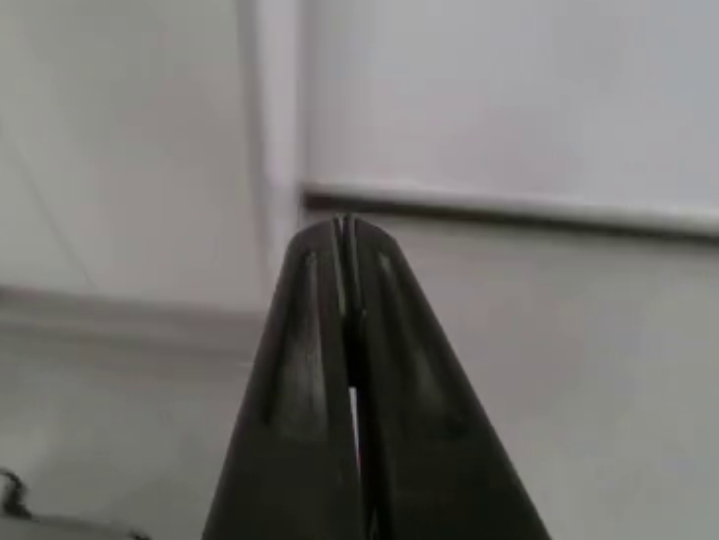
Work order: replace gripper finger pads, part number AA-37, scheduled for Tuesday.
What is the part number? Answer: The part number is AA-37.
Is the gap between the camera and the spot at (229,326) smaller than 400 mm? Answer: no
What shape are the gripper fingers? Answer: Tapered, narrowing toward the tip
Which has more distance from the camera: the spot at (154,489) or the spot at (643,253)? Answer: the spot at (643,253)
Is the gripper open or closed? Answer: Closed
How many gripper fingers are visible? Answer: Two
what is distance of the spot at (595,278) to the camera
Use millimeters. Answer: 1054 mm
What's the z-distance of the spot at (654,375) from the camera? Use millimeters. Answer: 1000 mm
